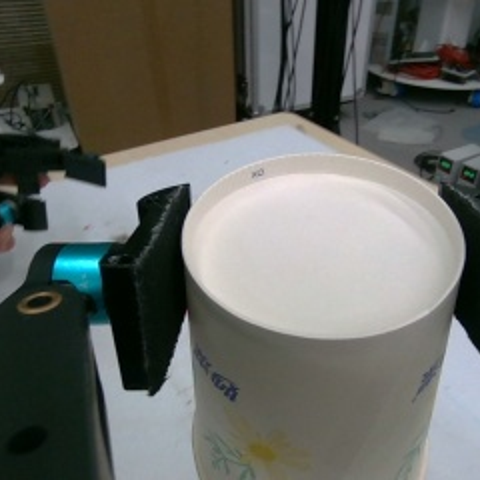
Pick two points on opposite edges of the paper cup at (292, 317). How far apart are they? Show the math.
Actual size: about 5.1 cm
Edge pixels: (189, 317), (451, 317)
Size in pixels = 451 - 189 = 262 px
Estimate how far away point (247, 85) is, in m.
2.037
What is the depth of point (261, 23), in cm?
185.5
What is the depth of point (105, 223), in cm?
48.2
